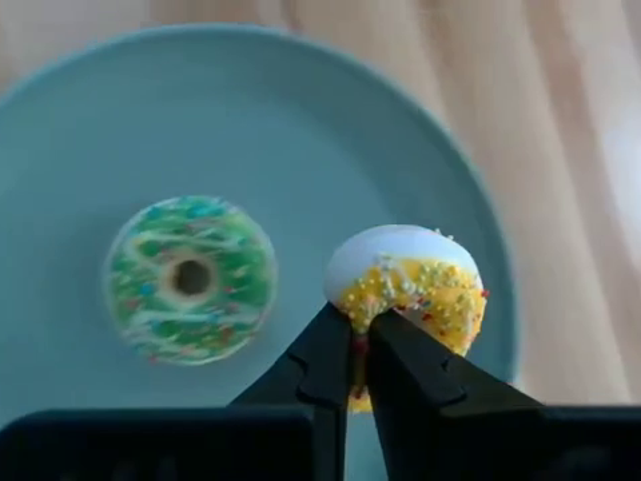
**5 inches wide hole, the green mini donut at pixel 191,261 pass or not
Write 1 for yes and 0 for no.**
1

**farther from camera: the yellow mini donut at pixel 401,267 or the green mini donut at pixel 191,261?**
Comparing the yellow mini donut at pixel 401,267 with the green mini donut at pixel 191,261, the object at greater depth is the green mini donut.

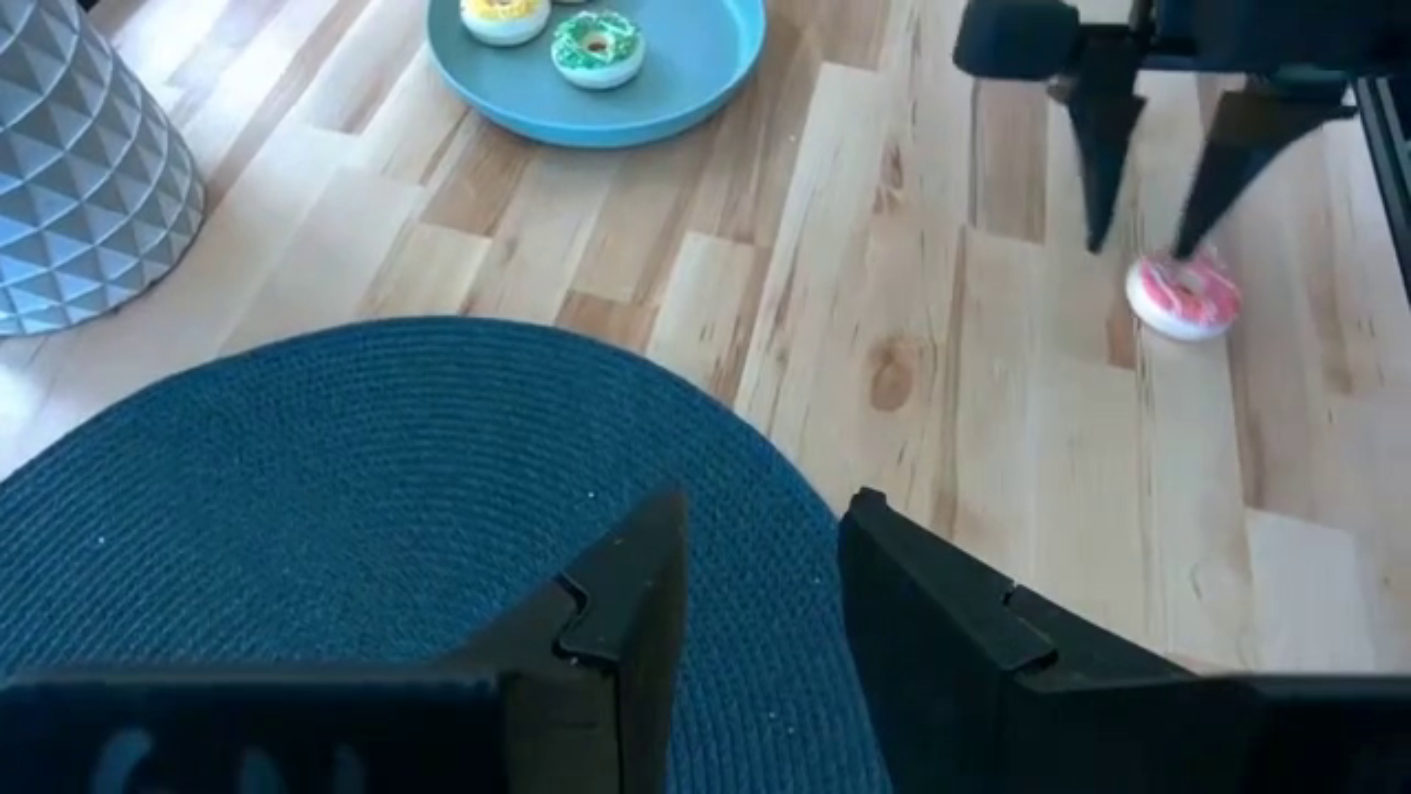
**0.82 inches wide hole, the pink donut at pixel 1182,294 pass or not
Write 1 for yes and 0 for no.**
0

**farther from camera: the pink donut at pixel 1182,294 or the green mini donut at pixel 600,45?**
Comparing the pink donut at pixel 1182,294 with the green mini donut at pixel 600,45, the object at greater depth is the green mini donut.

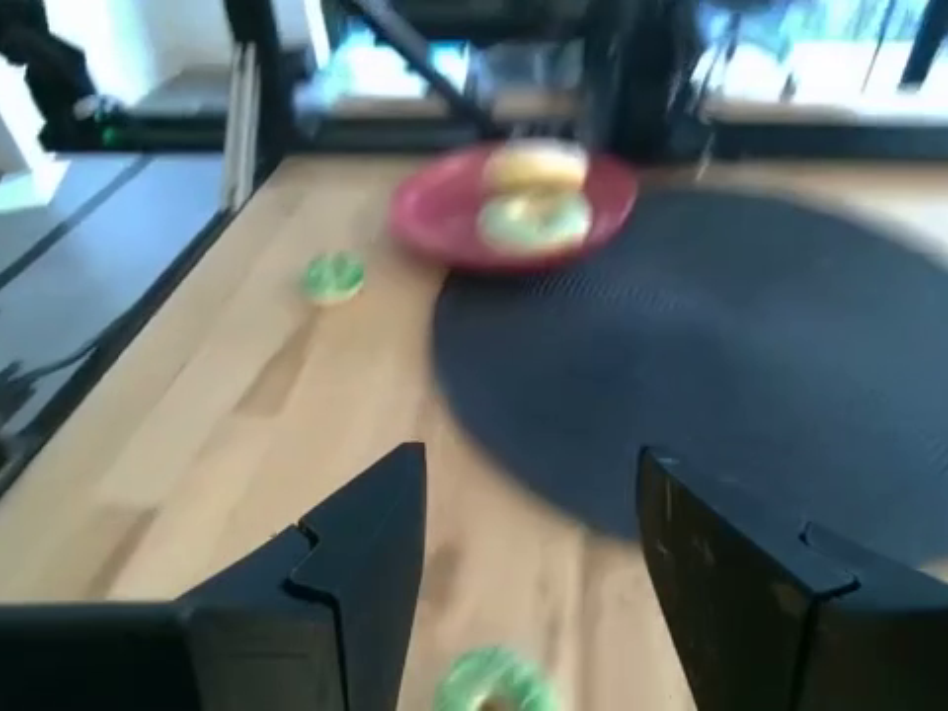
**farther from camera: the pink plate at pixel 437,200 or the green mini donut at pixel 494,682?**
Comparing the pink plate at pixel 437,200 with the green mini donut at pixel 494,682, the object at greater depth is the pink plate.

